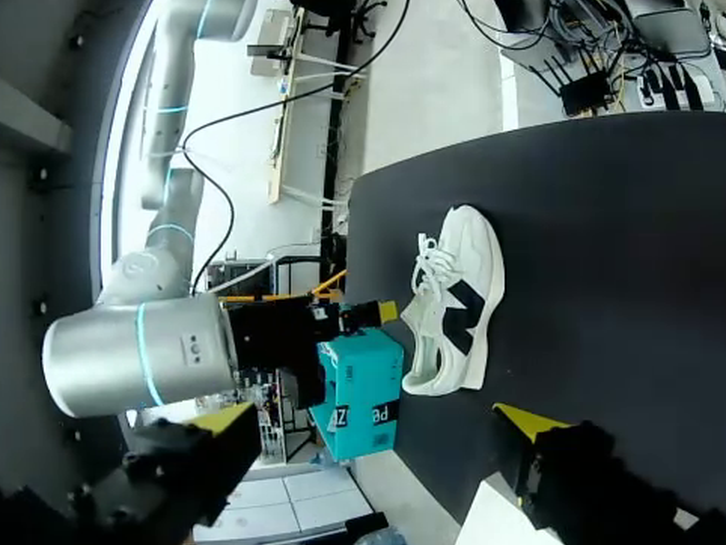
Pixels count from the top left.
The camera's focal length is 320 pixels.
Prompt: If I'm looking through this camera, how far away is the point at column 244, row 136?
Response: 310.9 cm

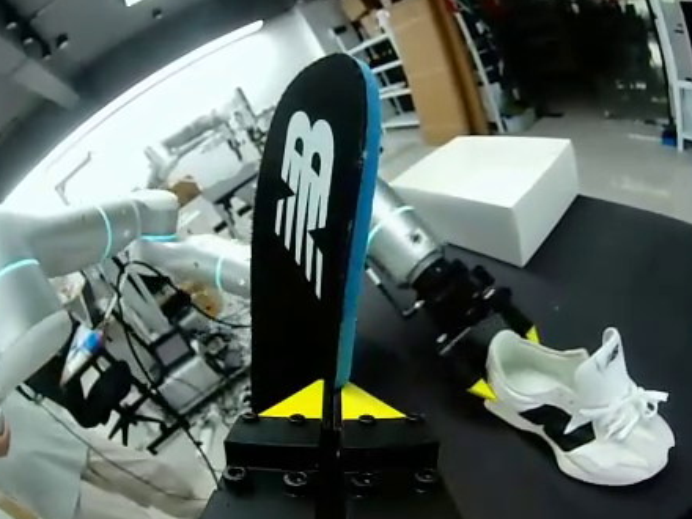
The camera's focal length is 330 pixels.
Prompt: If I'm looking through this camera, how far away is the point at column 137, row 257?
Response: 55.9 cm

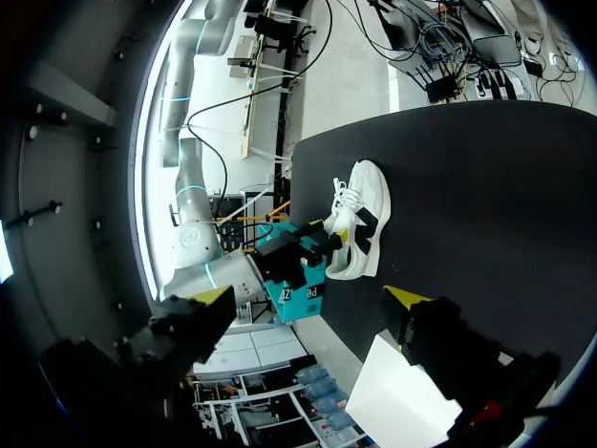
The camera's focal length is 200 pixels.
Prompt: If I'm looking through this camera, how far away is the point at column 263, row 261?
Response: 34.5 cm

